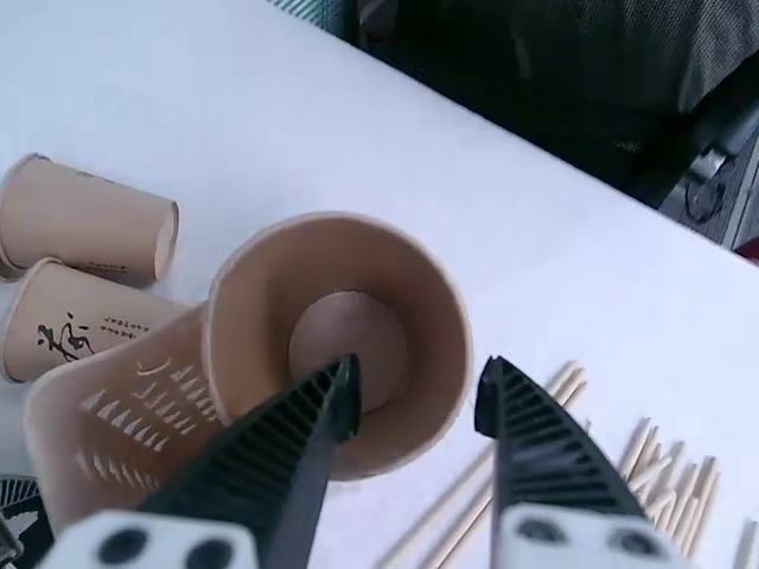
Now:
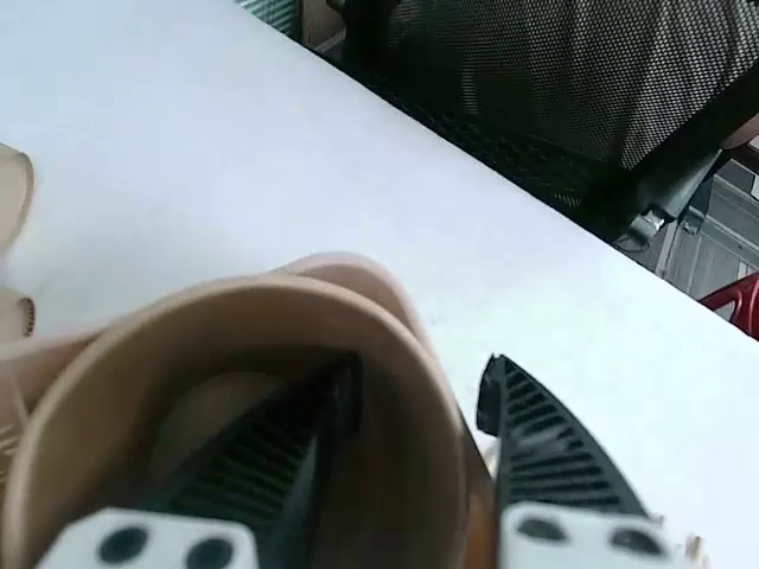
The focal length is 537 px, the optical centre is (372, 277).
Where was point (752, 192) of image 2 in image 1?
out of view
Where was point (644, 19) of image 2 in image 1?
out of view
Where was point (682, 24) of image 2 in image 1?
out of view
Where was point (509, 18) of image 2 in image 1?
out of view
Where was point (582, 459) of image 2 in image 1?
on the gripper
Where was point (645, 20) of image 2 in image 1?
out of view
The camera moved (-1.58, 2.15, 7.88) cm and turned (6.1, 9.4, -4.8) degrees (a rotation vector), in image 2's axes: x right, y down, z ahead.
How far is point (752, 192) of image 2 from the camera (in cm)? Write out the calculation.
In image 1: out of view, so can't triangulate
Depth by eye ≈ 163.3 cm
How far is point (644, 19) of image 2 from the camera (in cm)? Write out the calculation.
In image 1: out of view, so can't triangulate
Depth by eye ≈ 44.4 cm
